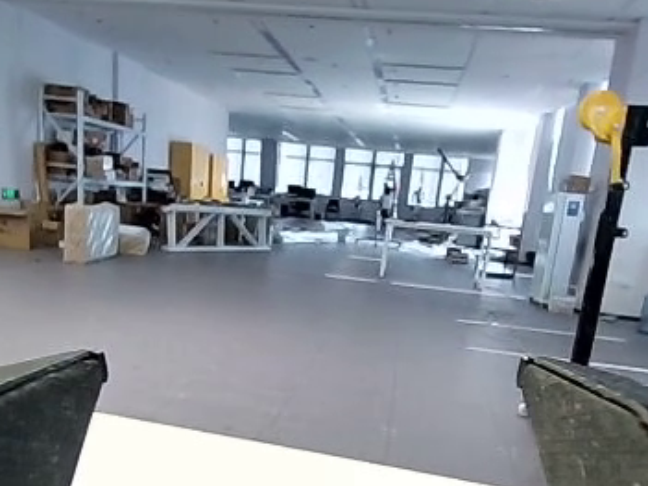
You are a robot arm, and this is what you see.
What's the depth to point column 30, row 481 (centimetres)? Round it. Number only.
7
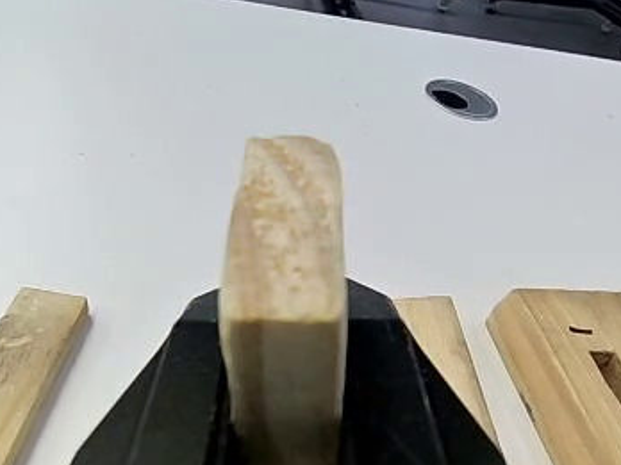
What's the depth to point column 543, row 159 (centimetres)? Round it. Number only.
39
